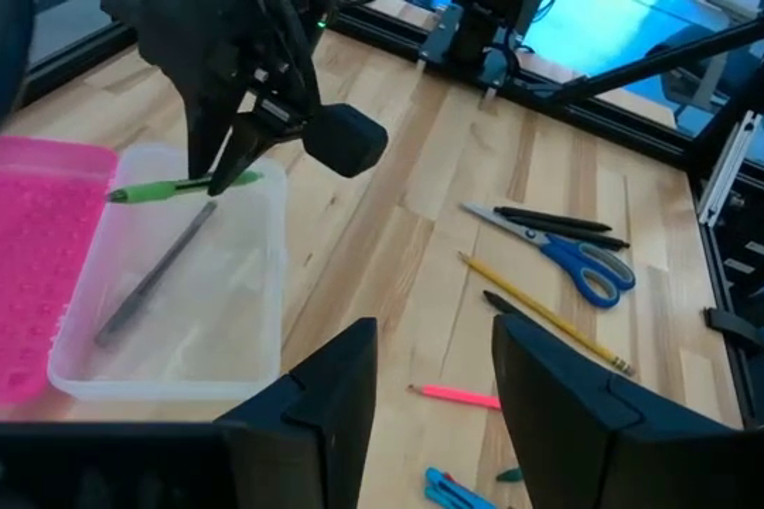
Question: Tell me: left or right, which way does the blue pen seen at x=444, y=487 have to move in this photo to be in line with the gripper?
Answer: left

Question: Robot gripper question: is the pink pen seen at x=436, y=390 more than 0.2 m from the fingertips in a straight line?
Answer: yes

Question: In the image, should the blue pen seen at x=444, y=487 move up or down to reach the pink pen seen at x=436, y=390?
Answer: up

